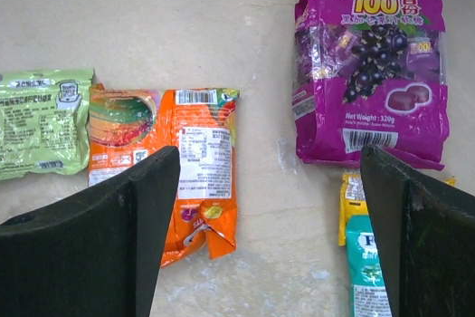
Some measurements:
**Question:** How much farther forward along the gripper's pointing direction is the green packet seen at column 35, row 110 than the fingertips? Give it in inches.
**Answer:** 4 in.

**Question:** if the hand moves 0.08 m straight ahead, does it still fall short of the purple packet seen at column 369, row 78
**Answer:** Yes.

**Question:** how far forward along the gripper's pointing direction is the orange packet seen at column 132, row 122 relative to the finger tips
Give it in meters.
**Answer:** 0.10 m.

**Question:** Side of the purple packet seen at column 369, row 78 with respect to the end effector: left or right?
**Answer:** Right.

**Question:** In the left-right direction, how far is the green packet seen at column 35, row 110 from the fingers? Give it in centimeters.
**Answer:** Left 20 cm.

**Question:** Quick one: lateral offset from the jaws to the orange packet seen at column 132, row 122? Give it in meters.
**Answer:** Left 0.12 m.

